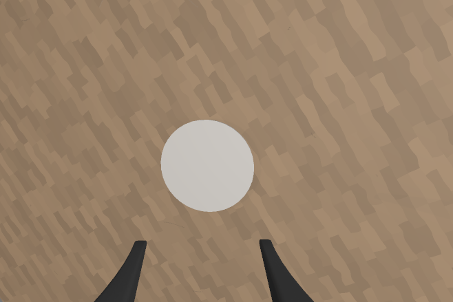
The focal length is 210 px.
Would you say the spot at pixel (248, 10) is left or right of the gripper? right
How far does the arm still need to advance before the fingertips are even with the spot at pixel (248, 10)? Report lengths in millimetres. 130
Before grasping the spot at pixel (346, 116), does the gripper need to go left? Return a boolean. false
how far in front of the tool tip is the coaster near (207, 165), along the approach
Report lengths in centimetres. 8.5
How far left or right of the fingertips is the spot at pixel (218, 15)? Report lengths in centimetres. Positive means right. 1.5
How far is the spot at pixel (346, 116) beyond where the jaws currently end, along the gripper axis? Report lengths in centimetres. 8.2
